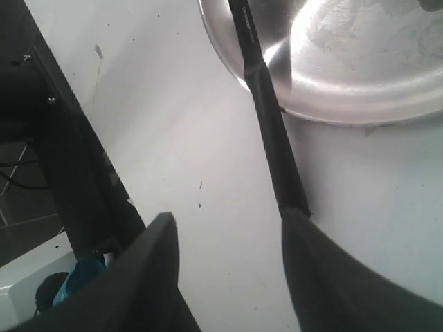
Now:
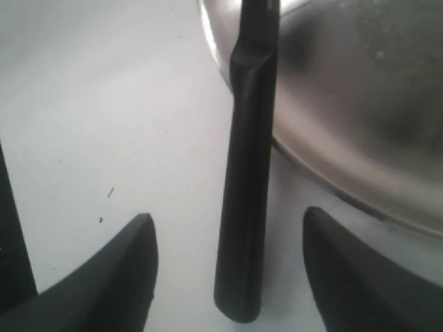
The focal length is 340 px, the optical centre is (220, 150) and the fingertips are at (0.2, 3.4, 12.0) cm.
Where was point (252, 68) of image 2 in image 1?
[256, 73]
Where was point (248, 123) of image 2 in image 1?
[264, 101]
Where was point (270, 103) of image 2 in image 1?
[273, 88]
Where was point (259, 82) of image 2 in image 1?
[263, 79]
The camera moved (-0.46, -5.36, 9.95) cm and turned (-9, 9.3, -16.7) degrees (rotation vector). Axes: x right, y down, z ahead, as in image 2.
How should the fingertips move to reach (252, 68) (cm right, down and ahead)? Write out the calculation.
Match in image 1: (256, 73)
Lens distortion: small
Without the rotation = (256, 73) rotated by (9, -9.3, 16.7) degrees = (231, 22)
Disparity in y = 22 - 68 = -46 px
Pixels from centre = 22 - 150 = -128 px
Depth = (focal length * move down - pixels from centre * move ahead) / disparity = (340 * (-5.36) - (-128) * 9.95) / (-46) = (-1822.4 - (-1273.6)) / (-46) = -548.8 / (-46) = 11.9 cm
Right of the camera = (x - centre x) * depth / focal length = (252 - 220) * 11.9 / 340 = 1.1 cm
Down from the camera = (y - centre y) * depth / focal length = (68 - 150) * 11.9 / 340 = -2.9 cm
From the fingertips = (right, down, depth) - fingertips = (1.1, -2.9, 11.9) - (0.2, 3.4, 12.0) = (0.9, -6.3, -0.1) cm
If I closed now, would that point be between the fingertips? no
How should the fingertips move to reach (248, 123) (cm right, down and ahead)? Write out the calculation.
Match in image 1: (264, 101)
Lens distortion: small
Without the rotation = (264, 101) rotated by (9, -9.3, 16.7) degrees = (230, 54)
Disparity in y = 54 - 123 = -69 px
Pixels from centre = 54 - 150 = -96 px
Depth = (focal length * move down - pixels from centre * move ahead) / disparity = (340 * (-5.36) - (-96) * 9.95) / (-69) = (-1822.4 - (-955.2)) / (-69) = -867.2 / (-69) = 12.6 cm
Right of the camera = (x - centre x) * depth / focal length = (248 - 220) * 12.6 / 340 = 1.0 cm
Down from the camera = (y - centre y) * depth / focal length = (123 - 150) * 12.6 / 340 = -1.0 cm
From the fingertips = (right, down, depth) - fingertips = (1.0, -1.0, 12.6) - (0.2, 3.4, 12.0) = (0.8, -4.4, 0.6) cm
If I closed now, would that point be between the fingertips? no
